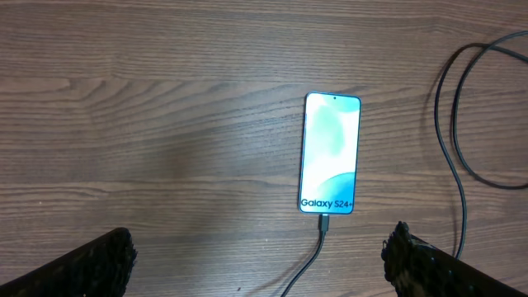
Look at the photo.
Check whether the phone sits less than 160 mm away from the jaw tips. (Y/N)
N

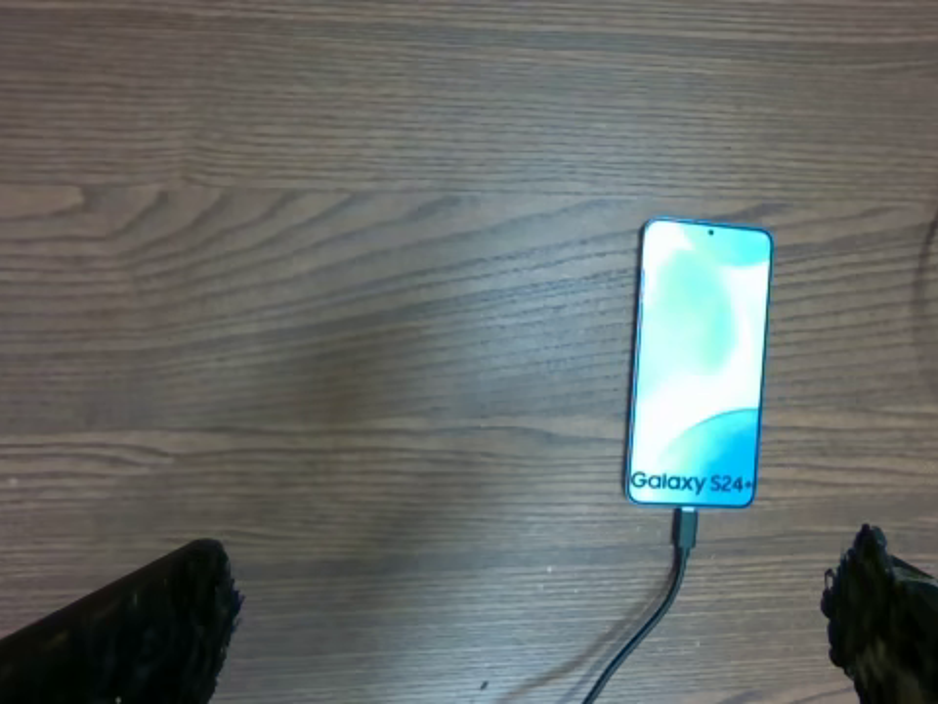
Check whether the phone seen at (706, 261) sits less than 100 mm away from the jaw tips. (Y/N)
N

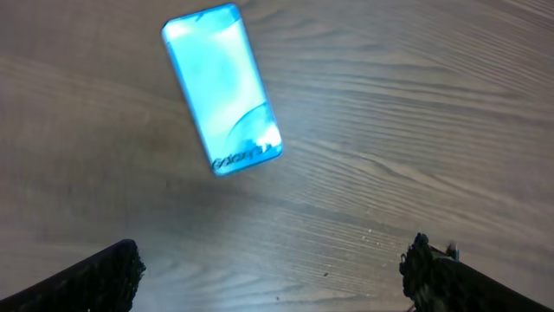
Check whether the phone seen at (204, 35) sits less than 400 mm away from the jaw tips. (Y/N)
Y

